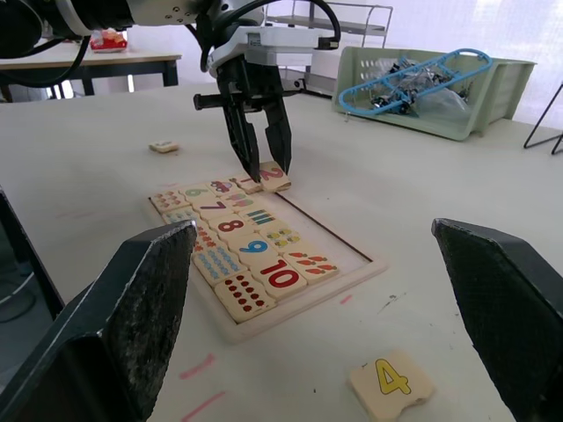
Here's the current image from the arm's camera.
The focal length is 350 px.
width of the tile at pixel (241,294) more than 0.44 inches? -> yes
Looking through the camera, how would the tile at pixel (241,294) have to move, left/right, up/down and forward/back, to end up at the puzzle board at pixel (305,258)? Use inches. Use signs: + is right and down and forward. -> 1.7, -0.7, 1.3
